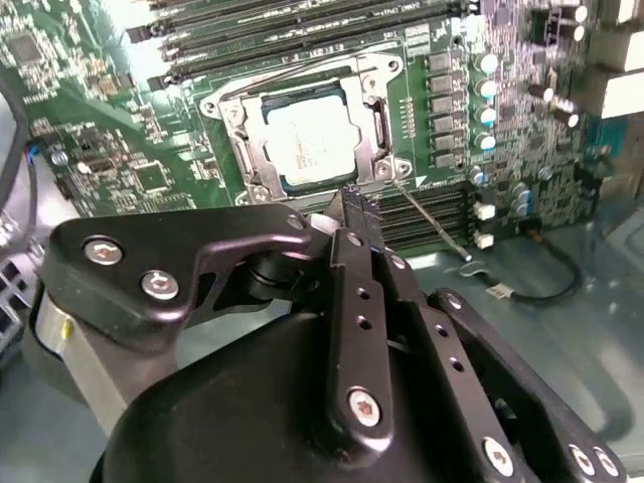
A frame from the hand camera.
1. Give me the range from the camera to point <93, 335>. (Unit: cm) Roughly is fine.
7
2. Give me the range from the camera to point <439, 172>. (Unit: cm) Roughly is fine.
23
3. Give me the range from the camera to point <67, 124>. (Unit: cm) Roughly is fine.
20
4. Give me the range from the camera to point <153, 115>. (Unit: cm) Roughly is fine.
20
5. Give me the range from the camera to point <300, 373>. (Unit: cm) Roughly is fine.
7
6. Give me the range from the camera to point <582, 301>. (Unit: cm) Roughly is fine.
20
